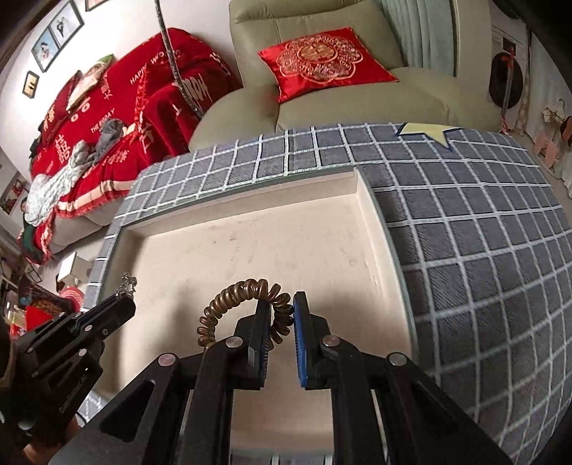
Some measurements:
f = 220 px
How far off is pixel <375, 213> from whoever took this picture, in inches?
6.0 inches.
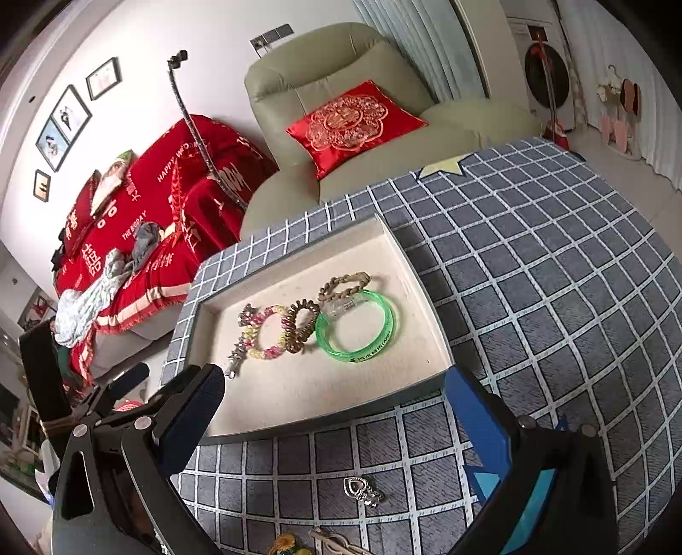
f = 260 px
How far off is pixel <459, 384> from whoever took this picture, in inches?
3.6 inches.
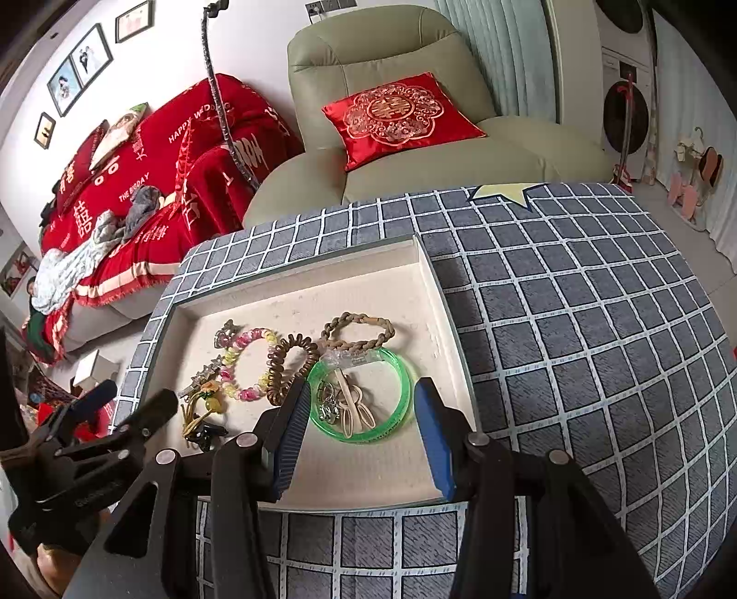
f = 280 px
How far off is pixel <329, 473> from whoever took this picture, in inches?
6.7 inches.
